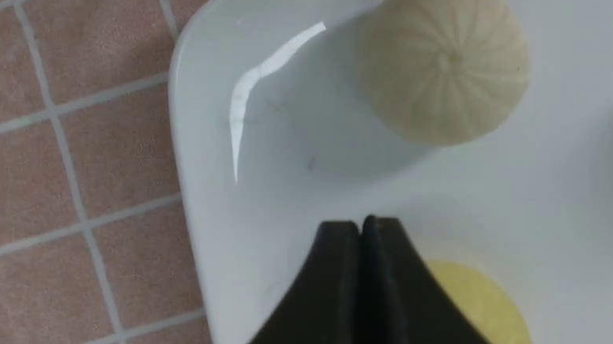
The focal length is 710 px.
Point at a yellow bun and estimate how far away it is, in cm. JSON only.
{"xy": [484, 309], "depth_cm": 20.1}
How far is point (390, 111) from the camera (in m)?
0.20
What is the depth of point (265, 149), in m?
0.23
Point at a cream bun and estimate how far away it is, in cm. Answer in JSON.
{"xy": [445, 59], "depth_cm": 19.2}
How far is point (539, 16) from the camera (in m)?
0.24
